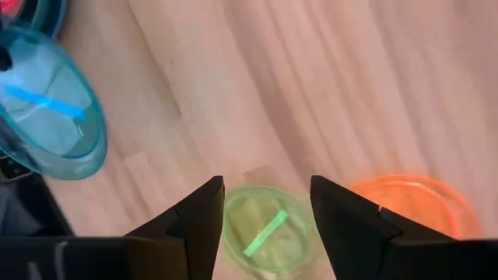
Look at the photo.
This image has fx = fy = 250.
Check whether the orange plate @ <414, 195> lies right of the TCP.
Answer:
Yep.
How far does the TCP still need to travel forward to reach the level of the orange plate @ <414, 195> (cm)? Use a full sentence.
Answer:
The axial distance from the jaws to the orange plate @ <414, 195> is 15.0 cm.
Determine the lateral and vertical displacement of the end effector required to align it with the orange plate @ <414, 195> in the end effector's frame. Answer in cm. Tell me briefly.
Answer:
Shift 17.9 cm to the right and 10.2 cm down.
